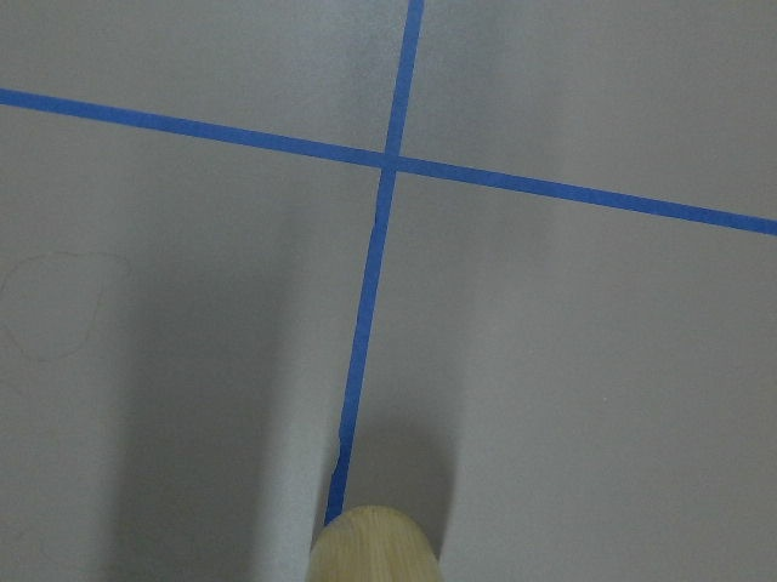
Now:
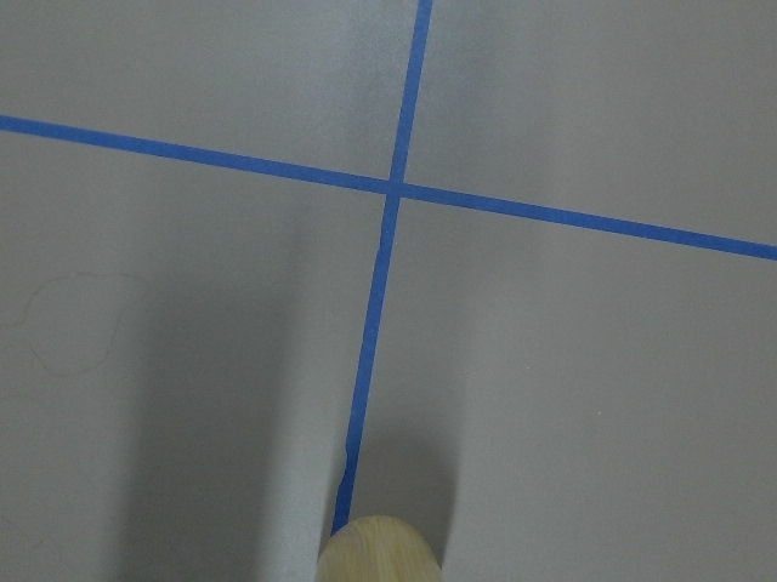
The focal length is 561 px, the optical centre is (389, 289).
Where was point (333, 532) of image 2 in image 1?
[326, 523]
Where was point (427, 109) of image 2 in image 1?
[426, 77]
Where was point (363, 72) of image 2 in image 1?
[357, 36]
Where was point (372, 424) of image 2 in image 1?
[366, 411]
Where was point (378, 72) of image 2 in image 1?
[372, 36]
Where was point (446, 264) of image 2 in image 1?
[445, 243]
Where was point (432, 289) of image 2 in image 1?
[430, 269]
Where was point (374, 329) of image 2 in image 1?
[369, 311]
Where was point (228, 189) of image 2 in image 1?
[213, 163]
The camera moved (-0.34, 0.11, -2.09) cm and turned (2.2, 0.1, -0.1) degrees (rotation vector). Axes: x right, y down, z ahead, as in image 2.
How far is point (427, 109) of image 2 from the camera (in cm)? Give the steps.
Same point in image 1: (426, 77)
Lens distortion: small
With the camera's turn undone = (426, 77) rotated by (-2.2, -0.1, 0.1) degrees = (425, 101)
Shift in y = 101 - 109 = -8 px, too small to triangulate
Depth by eye ~ 39.9 cm
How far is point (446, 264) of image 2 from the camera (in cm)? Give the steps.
Same point in image 1: (445, 243)
Lens distortion: small
With the camera's turn undone = (445, 243) rotated by (-2.2, -0.1, 0.1) degrees = (444, 265)
Shift in x = 444 - 446 = -2 px, too small to triangulate
Depth by eye ~ 39.2 cm
